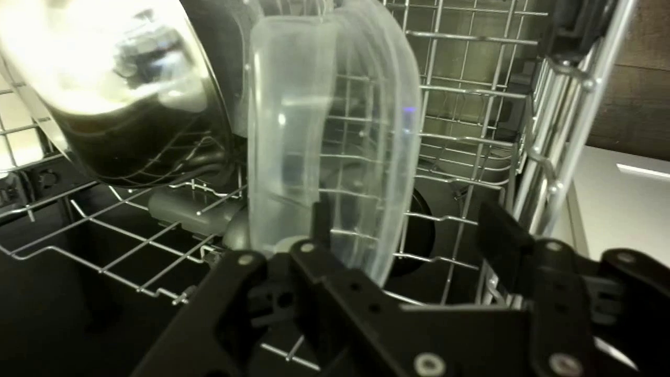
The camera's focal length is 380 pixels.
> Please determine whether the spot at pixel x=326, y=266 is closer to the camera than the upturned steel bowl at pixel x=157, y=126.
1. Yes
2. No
1
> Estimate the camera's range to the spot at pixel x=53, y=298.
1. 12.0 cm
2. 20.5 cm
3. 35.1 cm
3
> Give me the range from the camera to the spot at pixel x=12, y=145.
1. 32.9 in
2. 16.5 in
2
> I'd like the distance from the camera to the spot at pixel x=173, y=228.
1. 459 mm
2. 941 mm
1
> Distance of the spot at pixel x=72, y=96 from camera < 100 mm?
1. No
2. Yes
1
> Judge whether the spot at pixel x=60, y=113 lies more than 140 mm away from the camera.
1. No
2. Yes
2
